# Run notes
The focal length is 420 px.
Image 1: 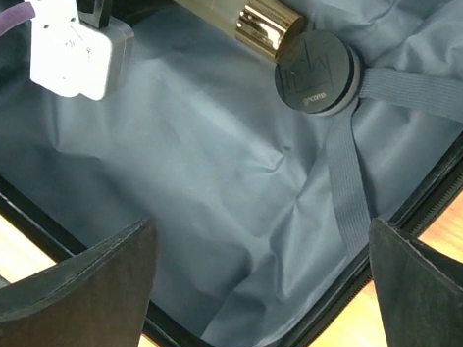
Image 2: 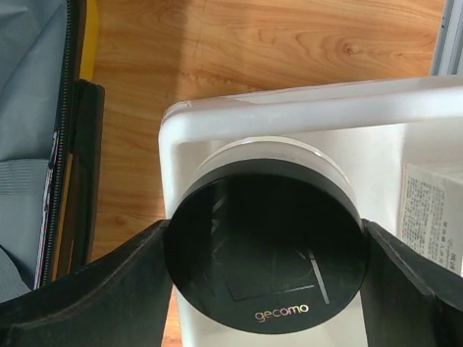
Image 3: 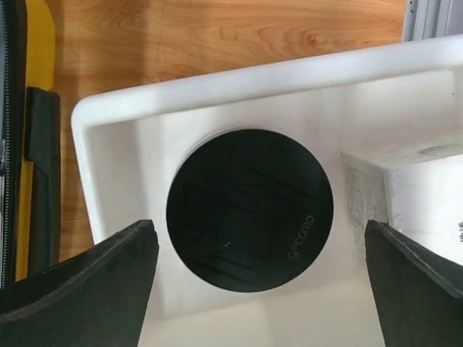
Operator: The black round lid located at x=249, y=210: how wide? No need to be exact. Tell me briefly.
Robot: That'd be about 6 cm.
